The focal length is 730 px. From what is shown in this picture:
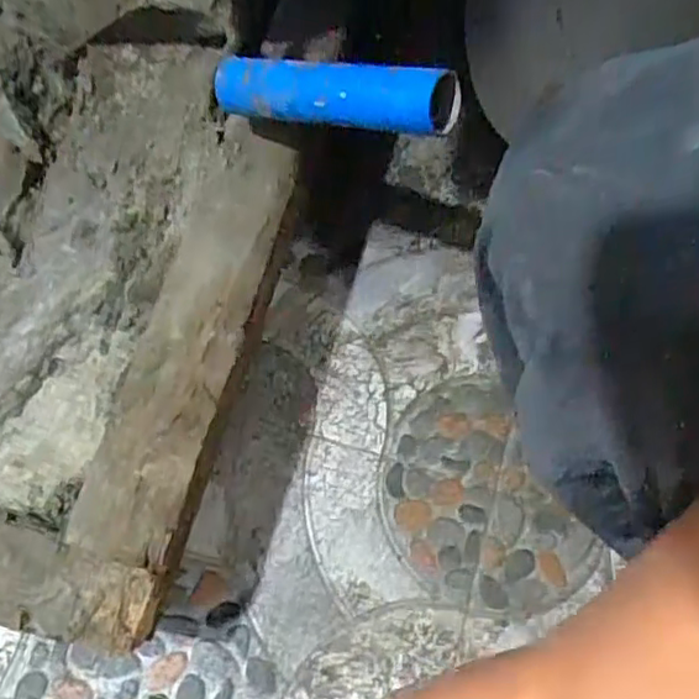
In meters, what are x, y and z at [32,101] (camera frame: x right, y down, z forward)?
(-0.232, -0.181, 0.537)

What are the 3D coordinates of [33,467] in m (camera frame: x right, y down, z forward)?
(-0.190, 0.071, 0.443)

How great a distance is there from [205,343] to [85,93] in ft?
0.62

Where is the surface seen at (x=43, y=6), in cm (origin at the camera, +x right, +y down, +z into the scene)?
(-23.6, -26.4, 56.6)

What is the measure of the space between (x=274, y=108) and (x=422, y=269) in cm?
21.8

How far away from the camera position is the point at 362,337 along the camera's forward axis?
0.58 m

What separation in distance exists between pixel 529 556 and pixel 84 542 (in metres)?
0.32

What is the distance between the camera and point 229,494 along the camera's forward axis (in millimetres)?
540

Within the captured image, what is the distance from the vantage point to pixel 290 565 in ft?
1.74

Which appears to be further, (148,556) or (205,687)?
(205,687)

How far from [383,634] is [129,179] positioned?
35.4 cm

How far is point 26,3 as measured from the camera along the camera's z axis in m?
0.58

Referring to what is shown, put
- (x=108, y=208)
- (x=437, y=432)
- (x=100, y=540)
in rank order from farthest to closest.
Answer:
(x=437, y=432) → (x=108, y=208) → (x=100, y=540)

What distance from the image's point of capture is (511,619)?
0.53m

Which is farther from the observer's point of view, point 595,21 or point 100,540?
point 595,21

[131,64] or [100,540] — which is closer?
[100,540]

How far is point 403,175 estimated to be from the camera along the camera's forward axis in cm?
62.0

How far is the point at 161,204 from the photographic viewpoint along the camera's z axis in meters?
0.46

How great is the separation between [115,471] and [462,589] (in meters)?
0.27

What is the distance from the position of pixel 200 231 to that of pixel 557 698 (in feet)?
1.06

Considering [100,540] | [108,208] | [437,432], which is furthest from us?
[437,432]

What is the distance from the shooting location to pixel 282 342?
1.883 ft

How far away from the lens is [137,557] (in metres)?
0.40
